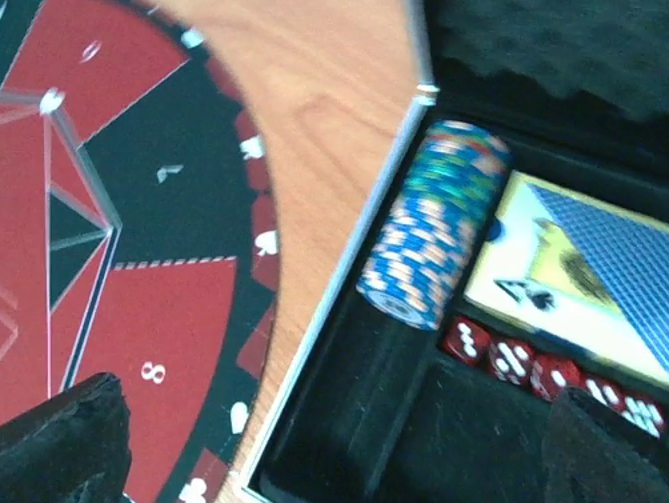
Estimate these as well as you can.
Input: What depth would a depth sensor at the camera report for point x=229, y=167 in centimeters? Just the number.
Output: 30.5
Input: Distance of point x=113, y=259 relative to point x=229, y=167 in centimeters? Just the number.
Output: 8.6
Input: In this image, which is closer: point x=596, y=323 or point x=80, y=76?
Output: point x=596, y=323
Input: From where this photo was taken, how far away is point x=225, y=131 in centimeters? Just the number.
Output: 31.2
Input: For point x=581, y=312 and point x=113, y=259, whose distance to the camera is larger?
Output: point x=113, y=259
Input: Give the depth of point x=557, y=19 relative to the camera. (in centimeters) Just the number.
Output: 18.4
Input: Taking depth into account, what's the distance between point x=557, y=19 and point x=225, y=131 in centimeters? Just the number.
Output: 19.5
